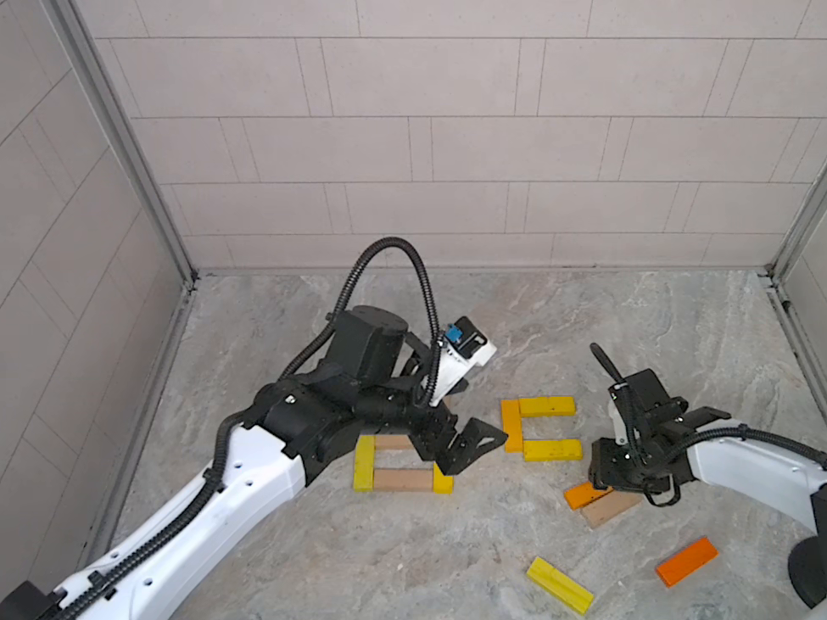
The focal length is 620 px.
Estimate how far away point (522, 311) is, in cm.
117.9
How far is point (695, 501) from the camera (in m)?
0.927
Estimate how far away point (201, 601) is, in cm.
83.6
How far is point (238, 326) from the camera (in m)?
1.139
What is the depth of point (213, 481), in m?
0.464
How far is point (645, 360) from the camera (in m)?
1.096
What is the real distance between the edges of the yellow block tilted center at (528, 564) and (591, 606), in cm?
9.5
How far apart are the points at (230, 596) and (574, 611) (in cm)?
46.0
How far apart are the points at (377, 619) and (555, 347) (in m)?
0.538
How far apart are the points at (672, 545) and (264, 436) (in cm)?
64.2
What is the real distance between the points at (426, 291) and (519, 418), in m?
0.448
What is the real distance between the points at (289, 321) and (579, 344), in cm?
53.7
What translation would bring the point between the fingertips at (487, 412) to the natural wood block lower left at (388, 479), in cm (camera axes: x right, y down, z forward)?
-14.0, 13.2, 21.3
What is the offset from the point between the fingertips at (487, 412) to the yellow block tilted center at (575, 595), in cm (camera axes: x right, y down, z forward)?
12.0, 25.4, 8.9
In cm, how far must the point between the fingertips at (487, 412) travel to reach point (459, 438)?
9.7
